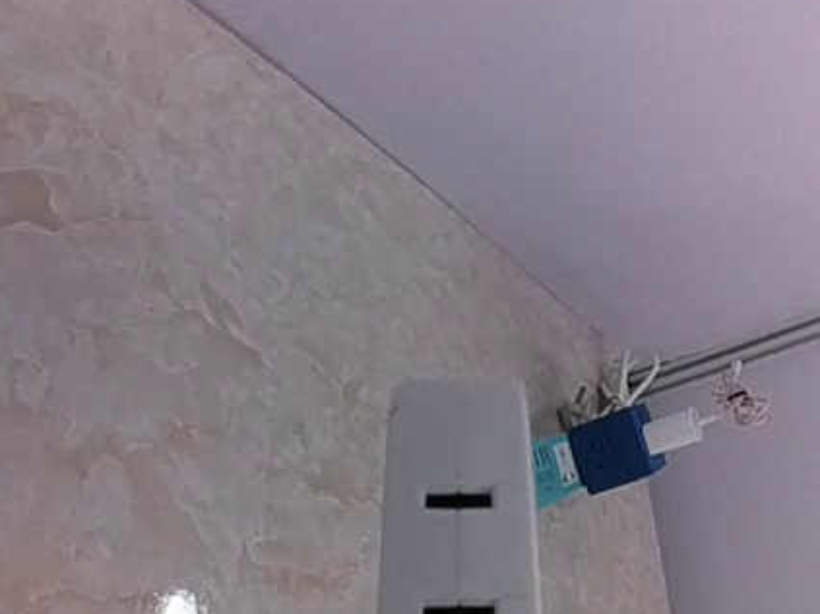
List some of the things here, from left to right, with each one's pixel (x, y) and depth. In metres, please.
blue box: [609, 452], 0.549 m
white cable: [747, 409], 0.540 m

